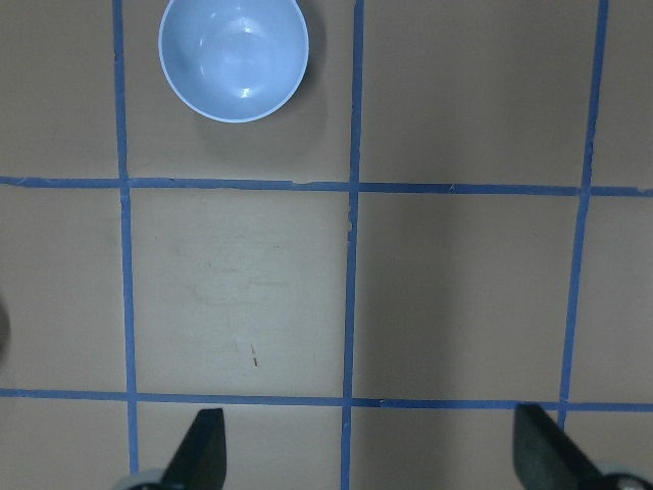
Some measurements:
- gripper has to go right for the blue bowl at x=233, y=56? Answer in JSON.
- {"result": false}
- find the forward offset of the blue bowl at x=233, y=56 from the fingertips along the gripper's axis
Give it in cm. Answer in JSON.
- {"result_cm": 33.6}
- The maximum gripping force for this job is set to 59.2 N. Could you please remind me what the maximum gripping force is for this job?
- The maximum gripping force is 59.2 N.
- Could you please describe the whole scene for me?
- The view looks down on a plain, greyish-beige surface divided into a grid by blue lines. A light blue bowl sits near the top left, and two dark gripper fingers reach in from the bottom edge. Soft shadows fall across parts of the surface.
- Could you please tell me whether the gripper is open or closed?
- The gripper is open, with a wide gap between its two fingers.
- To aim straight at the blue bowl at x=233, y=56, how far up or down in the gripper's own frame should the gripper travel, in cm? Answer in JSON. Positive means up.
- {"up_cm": 21.0}
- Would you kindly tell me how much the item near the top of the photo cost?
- I can't tell its price from a photo.
